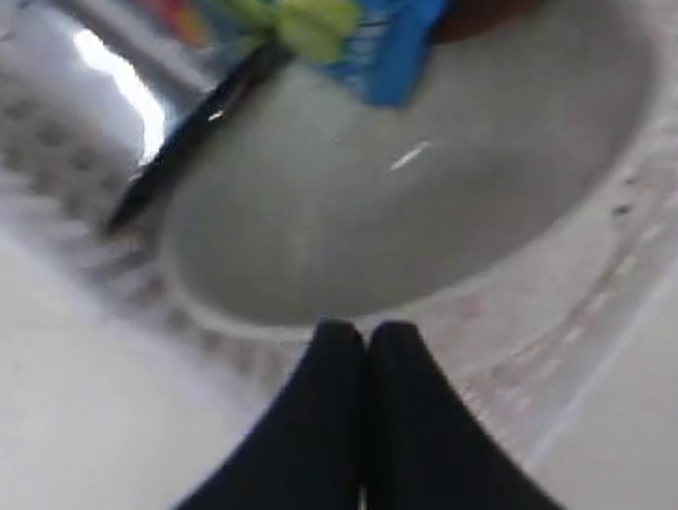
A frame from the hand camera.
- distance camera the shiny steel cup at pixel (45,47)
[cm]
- 21.6 cm.
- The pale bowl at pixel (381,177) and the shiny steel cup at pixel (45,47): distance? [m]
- 0.109 m.
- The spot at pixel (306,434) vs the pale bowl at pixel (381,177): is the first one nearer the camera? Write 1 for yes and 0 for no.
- 1
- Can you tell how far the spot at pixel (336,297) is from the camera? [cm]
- 27.5 cm.
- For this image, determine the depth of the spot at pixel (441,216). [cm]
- 27.6 cm.
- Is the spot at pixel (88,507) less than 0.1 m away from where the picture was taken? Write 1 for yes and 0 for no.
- 0
